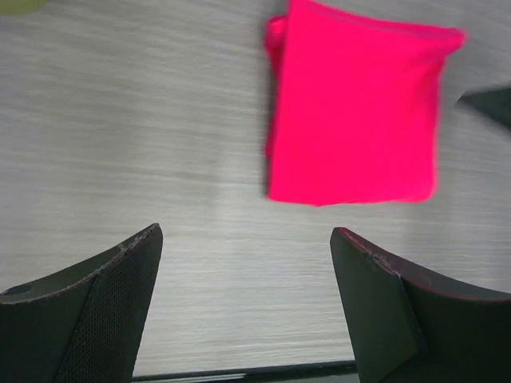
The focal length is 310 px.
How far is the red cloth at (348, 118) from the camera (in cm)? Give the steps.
Real span ≈ 22.7 cm
Endpoints: (332, 203), (368, 18)
Apparent span = √((368 − 332)² + (203 − 18)²) = 188 px
Distance = focal length × real span ÷ apparent span = 310 × 22.7 ÷ 188 = 37.4 cm
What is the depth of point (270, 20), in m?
0.350
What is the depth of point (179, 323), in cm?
35.6
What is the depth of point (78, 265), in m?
0.096
